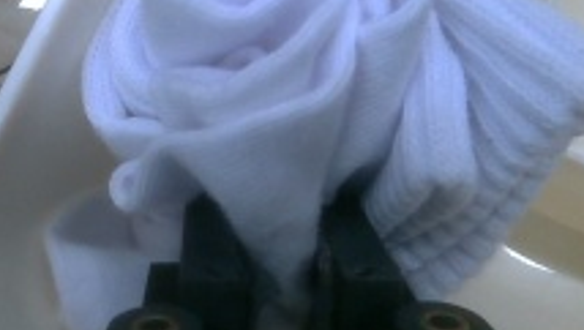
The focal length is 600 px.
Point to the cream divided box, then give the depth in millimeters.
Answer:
(4, 178), 81 millimeters

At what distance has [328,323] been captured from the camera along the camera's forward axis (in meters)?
0.076

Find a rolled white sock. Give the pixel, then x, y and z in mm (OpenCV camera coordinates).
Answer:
(317, 69), at (3, -12, 77)

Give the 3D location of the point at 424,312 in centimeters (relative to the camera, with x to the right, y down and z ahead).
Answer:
(1.6, 1.8, 7.3)

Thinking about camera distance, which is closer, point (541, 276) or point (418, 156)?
point (418, 156)

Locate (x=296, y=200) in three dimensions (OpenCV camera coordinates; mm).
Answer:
(0, 5, 84)

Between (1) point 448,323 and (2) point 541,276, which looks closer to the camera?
(1) point 448,323

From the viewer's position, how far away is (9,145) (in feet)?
0.262

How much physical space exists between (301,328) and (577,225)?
8.0cm

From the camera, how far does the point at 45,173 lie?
9.2cm

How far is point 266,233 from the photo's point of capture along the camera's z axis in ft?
0.278

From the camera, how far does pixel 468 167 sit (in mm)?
80

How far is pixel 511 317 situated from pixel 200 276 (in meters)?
0.099

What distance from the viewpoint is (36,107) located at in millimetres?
83

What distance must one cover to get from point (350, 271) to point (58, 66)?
0.051 metres

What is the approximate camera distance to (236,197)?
0.082m

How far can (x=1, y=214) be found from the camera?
83mm
